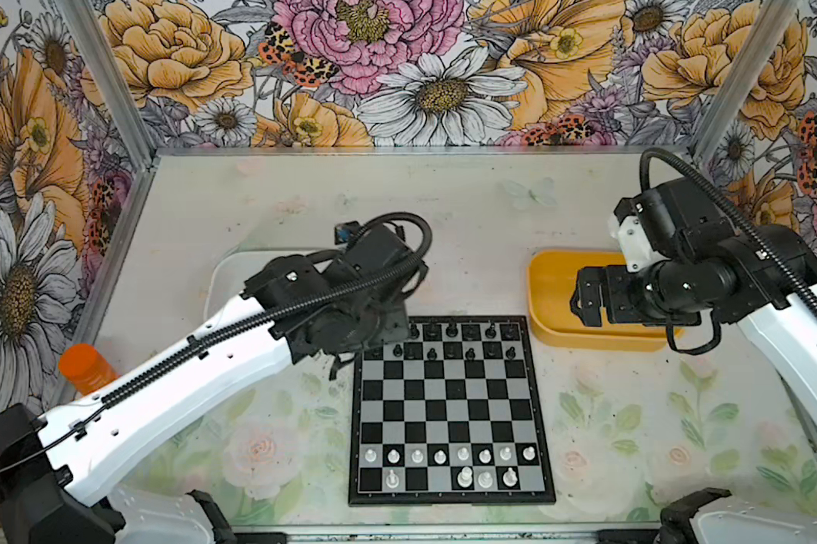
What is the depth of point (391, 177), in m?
1.207
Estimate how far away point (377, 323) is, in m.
0.625
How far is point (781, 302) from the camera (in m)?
0.459
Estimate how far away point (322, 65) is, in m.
1.133
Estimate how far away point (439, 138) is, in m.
1.276
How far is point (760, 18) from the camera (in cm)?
104.6
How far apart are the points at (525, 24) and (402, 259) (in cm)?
67.0
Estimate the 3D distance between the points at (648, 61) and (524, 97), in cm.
24.3
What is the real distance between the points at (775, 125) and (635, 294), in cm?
64.5
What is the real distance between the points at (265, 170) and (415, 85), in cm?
35.9
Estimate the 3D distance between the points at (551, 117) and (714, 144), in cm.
35.7
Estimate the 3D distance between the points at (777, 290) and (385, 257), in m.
0.323
